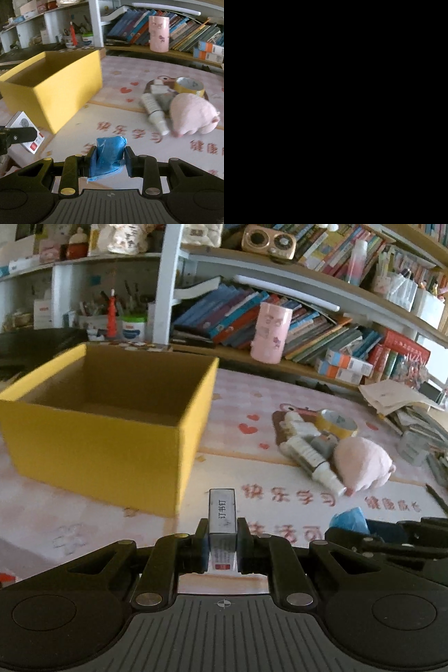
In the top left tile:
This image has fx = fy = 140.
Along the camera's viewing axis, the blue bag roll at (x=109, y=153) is 5.1 in out.
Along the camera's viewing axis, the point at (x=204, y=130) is 9.6 in out.
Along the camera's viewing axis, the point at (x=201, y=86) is 13.6 in out.
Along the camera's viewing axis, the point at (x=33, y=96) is 9.3 in out.
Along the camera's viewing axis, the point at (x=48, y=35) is 32.4 in out.
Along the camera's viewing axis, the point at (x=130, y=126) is 11.9 in out.
